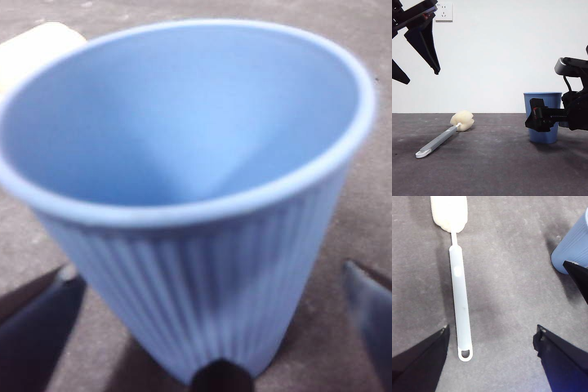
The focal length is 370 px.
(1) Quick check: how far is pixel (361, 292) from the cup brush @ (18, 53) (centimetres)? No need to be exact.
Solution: They're about 27 centimeters apart.
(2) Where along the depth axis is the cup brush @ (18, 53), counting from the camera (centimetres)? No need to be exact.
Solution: Looks like 27 centimeters.
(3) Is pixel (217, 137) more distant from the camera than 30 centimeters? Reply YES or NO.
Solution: NO
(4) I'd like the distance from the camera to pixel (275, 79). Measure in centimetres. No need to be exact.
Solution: The camera is 11 centimeters from pixel (275, 79).
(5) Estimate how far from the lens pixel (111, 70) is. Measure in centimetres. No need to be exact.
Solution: Roughly 11 centimeters from the viewpoint.
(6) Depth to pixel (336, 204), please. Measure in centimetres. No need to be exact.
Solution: 20 centimeters from the camera.
